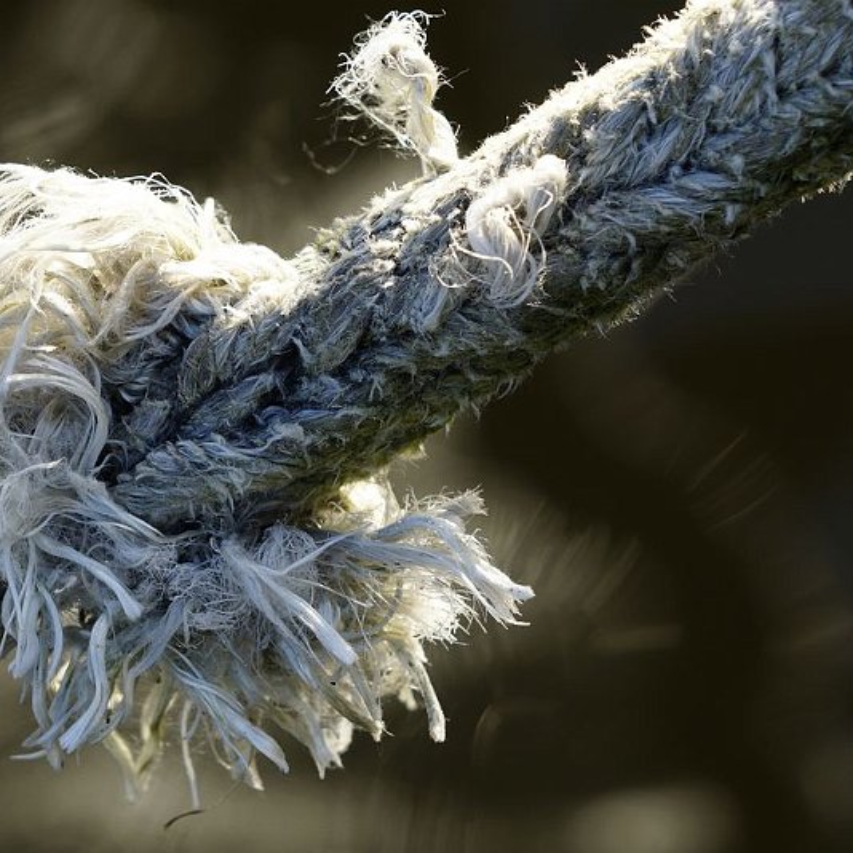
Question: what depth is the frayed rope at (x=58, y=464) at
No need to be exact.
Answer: around 20 cm

